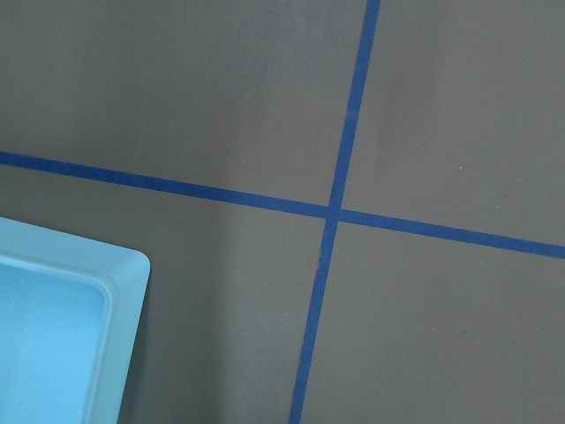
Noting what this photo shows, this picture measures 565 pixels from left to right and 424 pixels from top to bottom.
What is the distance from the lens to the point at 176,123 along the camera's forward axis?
0.319 m

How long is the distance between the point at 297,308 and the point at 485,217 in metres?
0.171

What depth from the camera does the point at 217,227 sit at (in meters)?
0.329

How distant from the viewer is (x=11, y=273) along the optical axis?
1.078 ft

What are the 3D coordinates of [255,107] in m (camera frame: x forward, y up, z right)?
(0.319, 0.081, -0.021)

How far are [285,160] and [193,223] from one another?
0.294 feet

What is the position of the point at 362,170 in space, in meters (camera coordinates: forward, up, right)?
(0.325, 0.032, 0.064)

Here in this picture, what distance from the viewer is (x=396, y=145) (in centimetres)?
32.3

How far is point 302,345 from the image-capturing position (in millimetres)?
340

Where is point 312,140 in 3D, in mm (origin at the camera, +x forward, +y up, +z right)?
(322, 55, 23)

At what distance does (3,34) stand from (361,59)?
10.86 inches

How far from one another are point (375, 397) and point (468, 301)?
11.3 cm

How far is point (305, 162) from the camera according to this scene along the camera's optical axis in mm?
324

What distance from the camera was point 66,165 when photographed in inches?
12.68

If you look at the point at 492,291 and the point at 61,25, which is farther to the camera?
the point at 492,291

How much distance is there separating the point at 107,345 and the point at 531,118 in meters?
0.347

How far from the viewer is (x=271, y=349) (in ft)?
1.117

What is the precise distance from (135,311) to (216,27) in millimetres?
225

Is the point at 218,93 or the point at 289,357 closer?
the point at 218,93

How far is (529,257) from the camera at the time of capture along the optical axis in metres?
0.334
